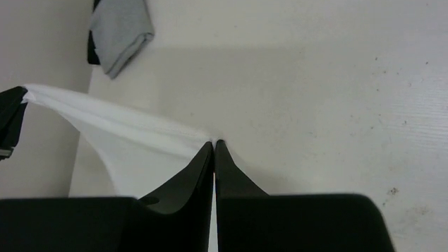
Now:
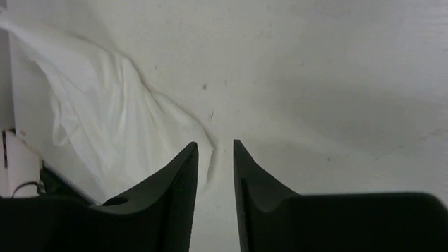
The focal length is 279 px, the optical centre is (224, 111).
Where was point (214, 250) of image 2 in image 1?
out of view
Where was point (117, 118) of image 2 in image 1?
hidden
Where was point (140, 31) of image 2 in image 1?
hidden
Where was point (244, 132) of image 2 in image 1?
hidden
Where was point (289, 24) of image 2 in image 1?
[298, 173]
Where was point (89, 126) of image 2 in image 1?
hidden
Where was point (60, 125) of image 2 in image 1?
hidden
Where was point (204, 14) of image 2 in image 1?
[246, 158]
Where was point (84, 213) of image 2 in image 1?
on the gripper
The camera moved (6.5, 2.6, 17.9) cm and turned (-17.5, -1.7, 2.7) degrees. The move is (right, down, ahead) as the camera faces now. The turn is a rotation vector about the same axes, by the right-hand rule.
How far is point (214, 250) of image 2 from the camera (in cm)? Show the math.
Match in image 1: out of view, so can't triangulate
Estimated depth ≈ 28.0 cm
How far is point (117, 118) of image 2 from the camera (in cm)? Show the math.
Match in image 1: hidden, so can't triangulate
Estimated depth ≈ 36.0 cm
